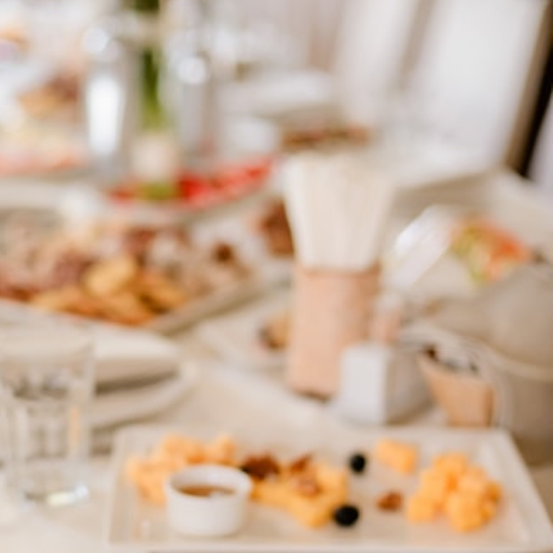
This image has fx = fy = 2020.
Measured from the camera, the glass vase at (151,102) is 271.6 cm away.
